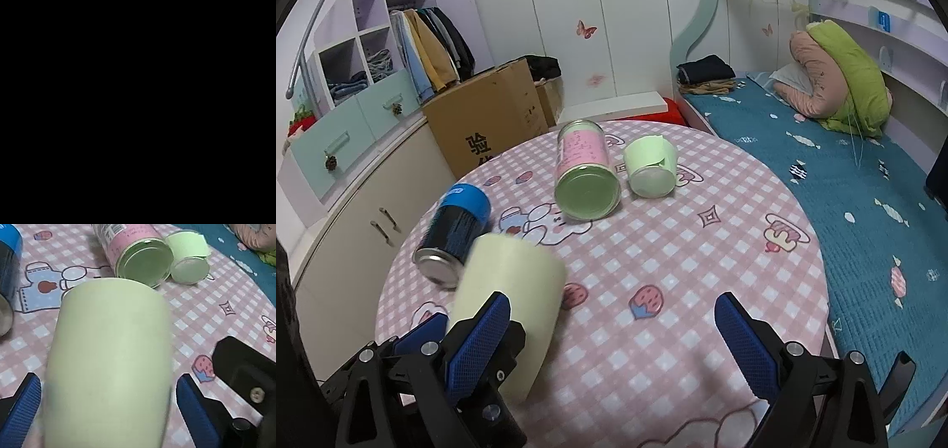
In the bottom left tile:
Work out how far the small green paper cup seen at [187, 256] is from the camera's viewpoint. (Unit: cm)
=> I'd estimate 26.8 cm.
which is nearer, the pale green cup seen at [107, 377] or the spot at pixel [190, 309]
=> That would be the pale green cup seen at [107, 377].
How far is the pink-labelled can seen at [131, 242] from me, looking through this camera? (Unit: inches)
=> 8.8 in or so.
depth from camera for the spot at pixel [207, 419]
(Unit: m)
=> I'd estimate 0.081 m.
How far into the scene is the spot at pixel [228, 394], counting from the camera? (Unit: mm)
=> 210 mm or so.
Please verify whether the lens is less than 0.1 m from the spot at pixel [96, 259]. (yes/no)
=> No
